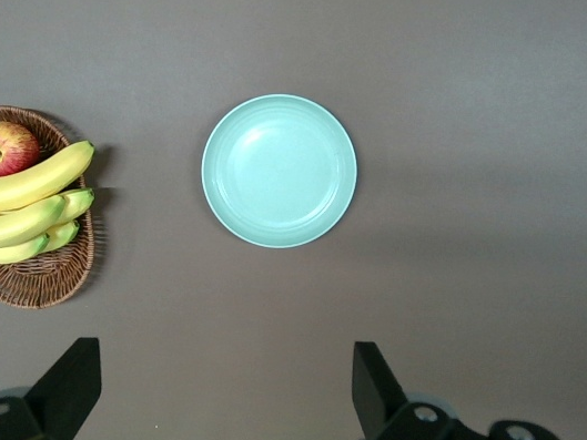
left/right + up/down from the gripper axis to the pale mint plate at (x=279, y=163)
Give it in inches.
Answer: 1.7 in right; 3.2 in up
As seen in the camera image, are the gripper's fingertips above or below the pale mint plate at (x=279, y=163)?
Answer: Below
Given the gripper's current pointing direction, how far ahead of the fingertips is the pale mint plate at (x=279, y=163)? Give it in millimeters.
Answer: About 414 mm
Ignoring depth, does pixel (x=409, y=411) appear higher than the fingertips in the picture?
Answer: No
